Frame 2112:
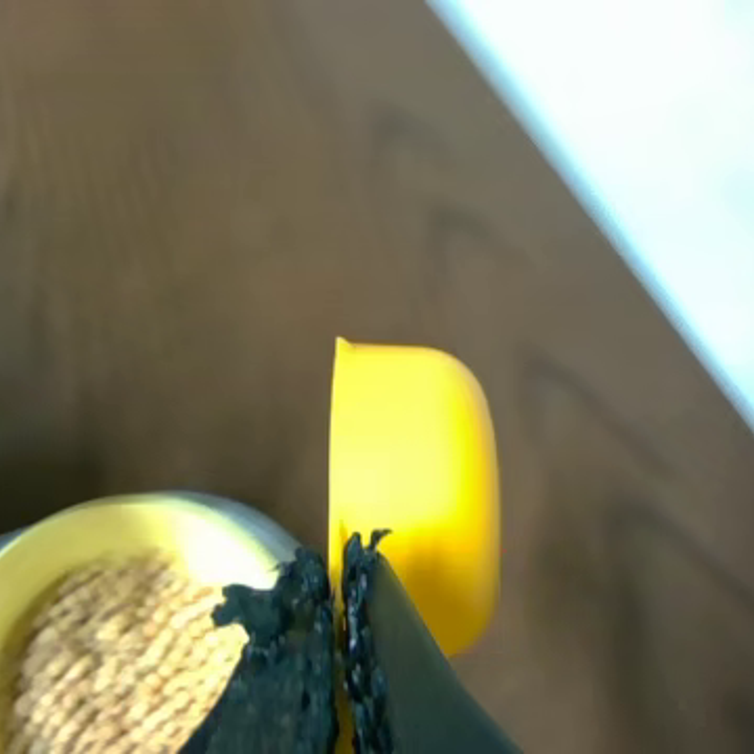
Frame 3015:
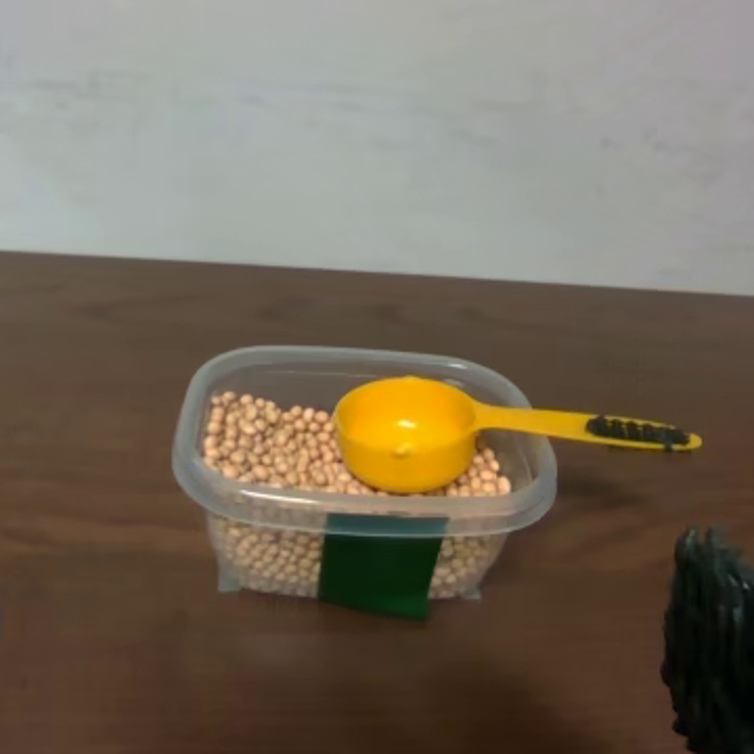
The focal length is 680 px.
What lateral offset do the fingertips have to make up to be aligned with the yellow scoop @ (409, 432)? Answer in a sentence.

For the fingers to line up with the yellow scoop @ (409, 432), the hand should shift 3.9 cm right.

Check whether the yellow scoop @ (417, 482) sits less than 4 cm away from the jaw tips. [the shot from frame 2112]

Yes.

